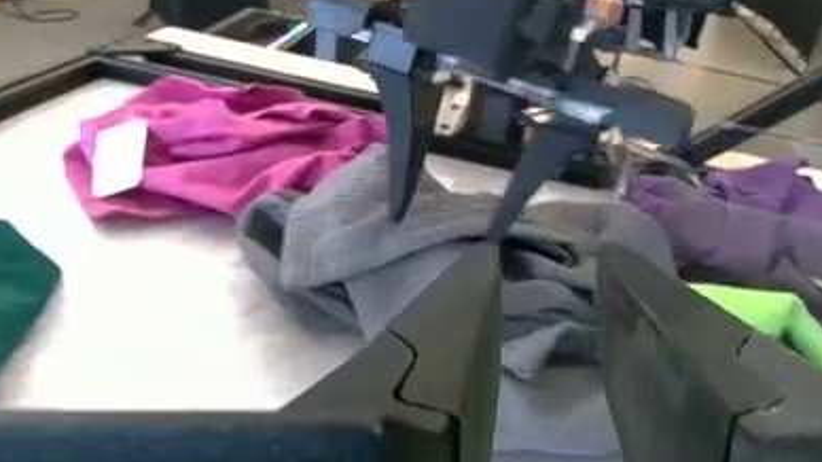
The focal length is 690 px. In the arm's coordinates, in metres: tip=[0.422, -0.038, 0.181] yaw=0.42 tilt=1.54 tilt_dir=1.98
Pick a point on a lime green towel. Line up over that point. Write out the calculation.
Lime green towel: pixel (772, 310)
Spot straight below the gripper: below the picture
Offset right in the picture ≈ 0.171 m
Offset up in the picture ≈ 0.223 m
Picture right, in the arm's axes = (cos(yaw), sin(yaw)) = (cos(0.42), sin(0.42)) = (0.913, 0.408)
Picture up, in the arm's axes = (-sin(yaw), cos(yaw)) = (-0.408, 0.913)
Move = offset right × picture right + offset up × picture up = 0.171 × (0.913, 0.408) + 0.223 × (-0.408, 0.913) = (0.065, 0.273) m
Goal = tip + move = (0.422, -0.038) + (0.065, 0.273) = (0.487, 0.235) m
Distance to move = √(0.065² + 0.273²) = 0.281 m
Lined up before moving (within 0.02 m)? 0.281 ≥ 0.02, so no
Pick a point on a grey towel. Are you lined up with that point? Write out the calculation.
Grey towel: pixel (356, 261)
Spot straight below the gripper: below the picture
Offset right in the picture ≈ -0.056 m
Offset up in the picture ≈ 0.218 m
Picture right, in the arm's axes = (cos(yaw), sin(yaw)) = (cos(0.42), sin(0.42)) = (0.913, 0.408)
Picture up, in the arm's axes = (-sin(yaw), cos(yaw)) = (-0.408, 0.913)
Move = offset right × picture right + offset up × picture up = -0.056 × (0.913, 0.408) + 0.218 × (-0.408, 0.913) = (-0.140, 0.176) m
Goal = tip + move = (0.422, -0.038) + (-0.140, 0.176) = (0.282, 0.138) m
Distance to move = √((-0.140)² + 0.176²) = 0.225 m
Lined up (within 0.02 m)? 0.225 ≥ 0.02, so no
